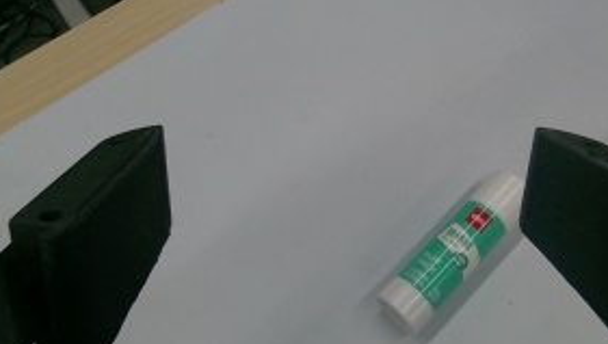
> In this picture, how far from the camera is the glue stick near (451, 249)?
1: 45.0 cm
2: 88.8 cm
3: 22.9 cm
3
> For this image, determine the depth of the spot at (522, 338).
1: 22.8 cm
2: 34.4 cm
1
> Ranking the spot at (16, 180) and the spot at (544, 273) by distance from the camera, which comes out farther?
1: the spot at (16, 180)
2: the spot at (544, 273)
1
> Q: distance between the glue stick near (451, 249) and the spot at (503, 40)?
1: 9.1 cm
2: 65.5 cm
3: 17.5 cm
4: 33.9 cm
3
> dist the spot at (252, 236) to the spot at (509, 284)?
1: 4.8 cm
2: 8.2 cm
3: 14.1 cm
3
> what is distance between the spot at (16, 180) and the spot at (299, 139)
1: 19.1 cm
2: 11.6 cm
1
